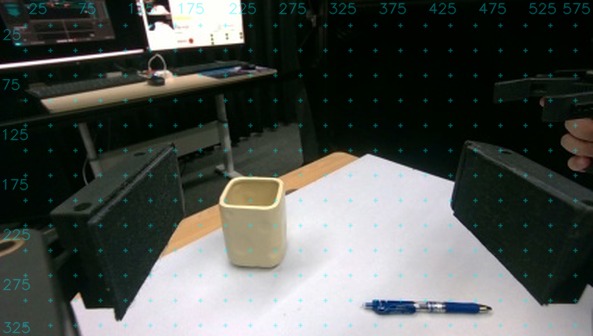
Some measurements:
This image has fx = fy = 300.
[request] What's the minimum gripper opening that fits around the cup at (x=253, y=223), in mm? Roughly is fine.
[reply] around 86 mm
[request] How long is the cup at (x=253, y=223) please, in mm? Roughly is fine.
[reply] around 128 mm
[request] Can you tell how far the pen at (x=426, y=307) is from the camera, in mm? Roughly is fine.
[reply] around 363 mm
